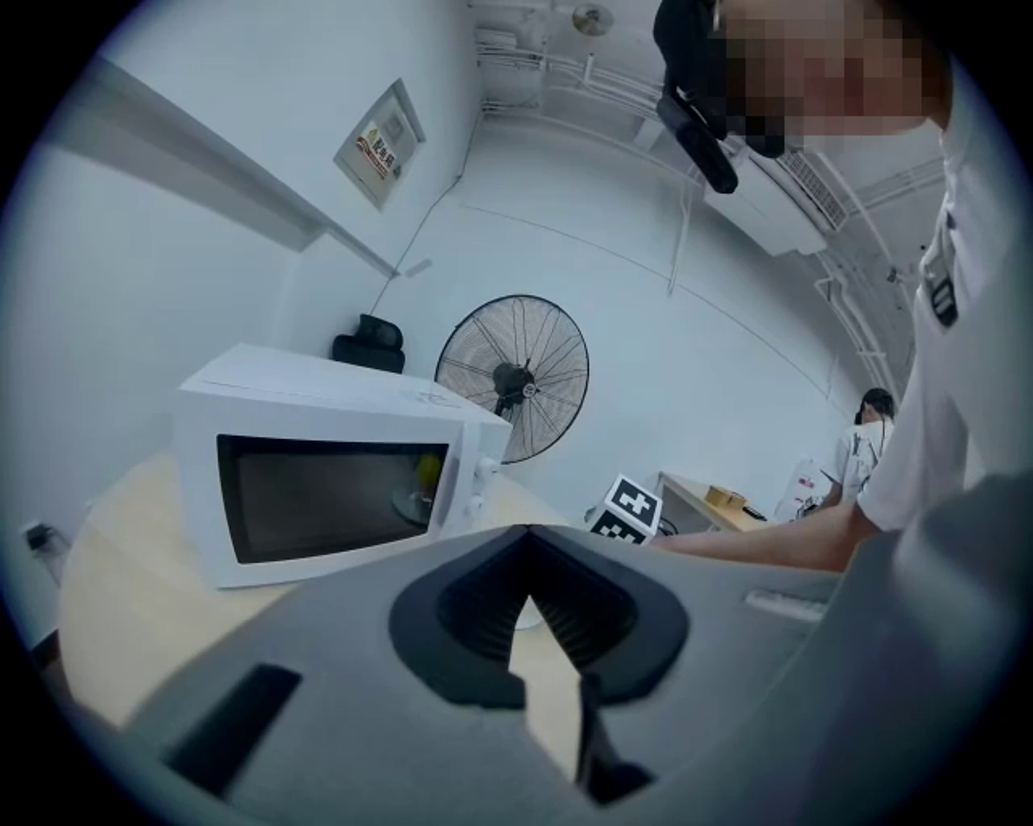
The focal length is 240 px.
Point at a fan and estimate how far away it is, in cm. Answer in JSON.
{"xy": [514, 357], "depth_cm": 109.8}
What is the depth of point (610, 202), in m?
1.44
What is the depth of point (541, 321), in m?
1.06
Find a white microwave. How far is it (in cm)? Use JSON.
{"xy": [317, 465], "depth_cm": 20.8}
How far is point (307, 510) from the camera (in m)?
0.21
